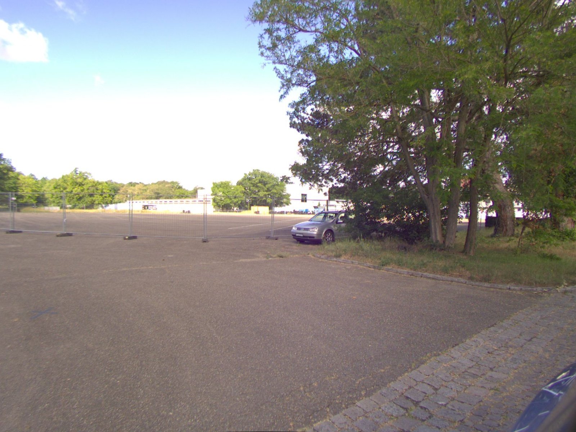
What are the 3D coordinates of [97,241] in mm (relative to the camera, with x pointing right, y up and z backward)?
(-7868, -1008, -14268)

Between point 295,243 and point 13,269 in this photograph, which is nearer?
point 13,269

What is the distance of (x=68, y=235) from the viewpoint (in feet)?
53.6

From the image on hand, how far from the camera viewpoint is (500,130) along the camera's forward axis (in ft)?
29.3

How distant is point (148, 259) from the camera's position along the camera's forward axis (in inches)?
392

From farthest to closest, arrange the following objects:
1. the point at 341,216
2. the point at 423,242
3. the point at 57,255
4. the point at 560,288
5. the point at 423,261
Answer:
the point at 341,216
the point at 423,242
the point at 57,255
the point at 423,261
the point at 560,288

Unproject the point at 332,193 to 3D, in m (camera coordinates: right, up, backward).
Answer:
(2.49, 1.26, -20.48)

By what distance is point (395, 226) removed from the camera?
14742 millimetres

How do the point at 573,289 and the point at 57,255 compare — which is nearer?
the point at 573,289

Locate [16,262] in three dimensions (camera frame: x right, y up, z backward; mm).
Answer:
(-6931, -1152, -8740)

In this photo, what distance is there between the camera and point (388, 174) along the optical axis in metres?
14.9

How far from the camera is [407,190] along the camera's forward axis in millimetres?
13128

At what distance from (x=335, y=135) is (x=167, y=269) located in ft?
22.1

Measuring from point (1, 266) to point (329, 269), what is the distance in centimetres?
799

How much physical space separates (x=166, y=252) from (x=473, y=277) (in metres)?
8.67

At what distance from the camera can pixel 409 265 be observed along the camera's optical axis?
933cm

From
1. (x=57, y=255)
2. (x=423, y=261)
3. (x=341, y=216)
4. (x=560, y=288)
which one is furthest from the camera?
(x=341, y=216)

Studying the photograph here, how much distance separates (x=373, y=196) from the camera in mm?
12455

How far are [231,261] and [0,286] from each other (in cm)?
528

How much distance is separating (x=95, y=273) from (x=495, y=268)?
8.93 m

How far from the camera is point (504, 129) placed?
8643 millimetres

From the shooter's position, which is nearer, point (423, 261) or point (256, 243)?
point (423, 261)

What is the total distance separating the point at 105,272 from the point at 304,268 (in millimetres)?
4714
